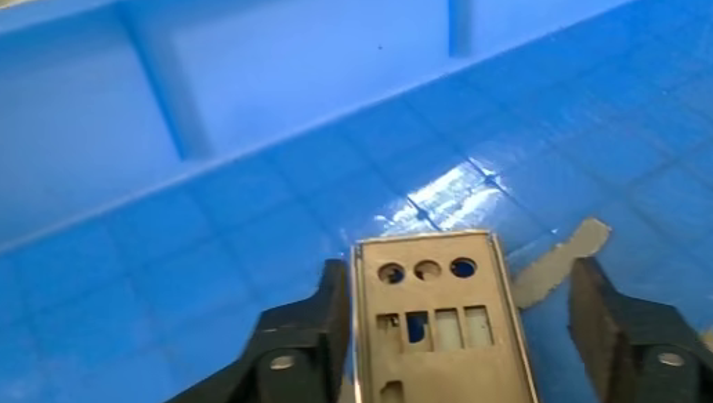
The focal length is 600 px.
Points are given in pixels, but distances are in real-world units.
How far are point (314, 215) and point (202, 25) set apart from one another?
0.069m

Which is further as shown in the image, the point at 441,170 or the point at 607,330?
the point at 441,170

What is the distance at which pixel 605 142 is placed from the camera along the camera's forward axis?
0.224m

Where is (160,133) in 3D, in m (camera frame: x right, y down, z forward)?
(-0.065, -0.022, 0.212)

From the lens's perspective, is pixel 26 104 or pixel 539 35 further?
pixel 539 35

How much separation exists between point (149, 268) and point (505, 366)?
116 mm

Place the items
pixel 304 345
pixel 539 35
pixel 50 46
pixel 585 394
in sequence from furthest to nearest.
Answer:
pixel 539 35 > pixel 50 46 > pixel 585 394 > pixel 304 345

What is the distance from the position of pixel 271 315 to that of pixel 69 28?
104 mm

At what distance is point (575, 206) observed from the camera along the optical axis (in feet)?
0.664

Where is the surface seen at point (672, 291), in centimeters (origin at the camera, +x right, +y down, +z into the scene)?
(9.7, 2.7, 17.3)

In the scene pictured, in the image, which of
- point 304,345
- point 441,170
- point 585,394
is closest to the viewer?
point 304,345

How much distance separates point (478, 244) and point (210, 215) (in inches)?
3.62

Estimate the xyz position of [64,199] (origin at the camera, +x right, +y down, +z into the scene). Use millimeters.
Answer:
(-95, 0, 209)

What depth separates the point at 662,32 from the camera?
276 millimetres

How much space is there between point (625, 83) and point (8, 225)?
237mm

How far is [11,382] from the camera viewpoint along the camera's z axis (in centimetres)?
17.3

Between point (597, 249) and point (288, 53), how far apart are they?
0.126 m

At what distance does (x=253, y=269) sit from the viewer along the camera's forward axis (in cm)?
19.4

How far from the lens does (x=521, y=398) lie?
5.81 inches

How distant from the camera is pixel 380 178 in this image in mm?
219

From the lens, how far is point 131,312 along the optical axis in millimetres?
186

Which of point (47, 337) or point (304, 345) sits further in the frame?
point (47, 337)

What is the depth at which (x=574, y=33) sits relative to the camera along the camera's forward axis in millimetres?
279
